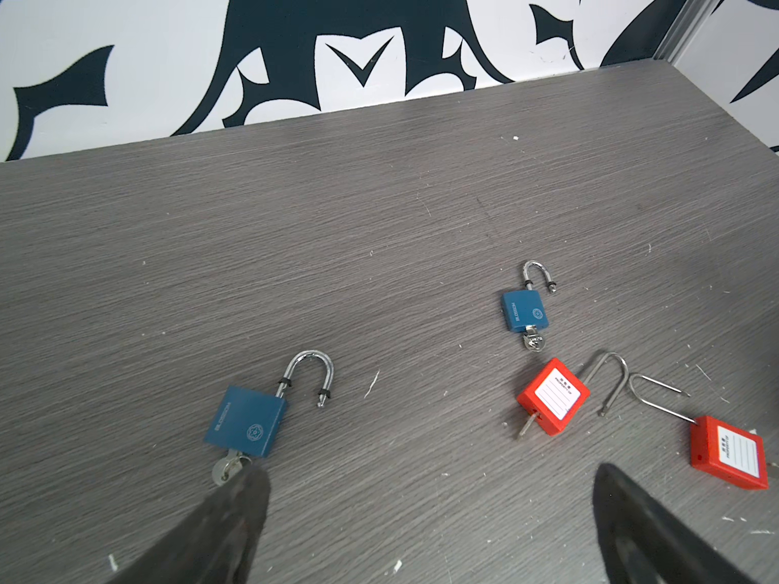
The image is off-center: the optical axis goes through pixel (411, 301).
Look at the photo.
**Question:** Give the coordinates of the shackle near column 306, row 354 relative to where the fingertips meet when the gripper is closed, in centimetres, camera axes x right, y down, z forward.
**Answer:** (-9.8, -0.2, 19.0)

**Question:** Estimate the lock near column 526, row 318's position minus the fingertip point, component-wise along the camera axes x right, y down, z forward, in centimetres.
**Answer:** (9.4, -2.7, 22.3)

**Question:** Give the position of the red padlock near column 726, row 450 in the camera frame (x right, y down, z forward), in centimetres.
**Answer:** (24.2, 12.0, 27.4)

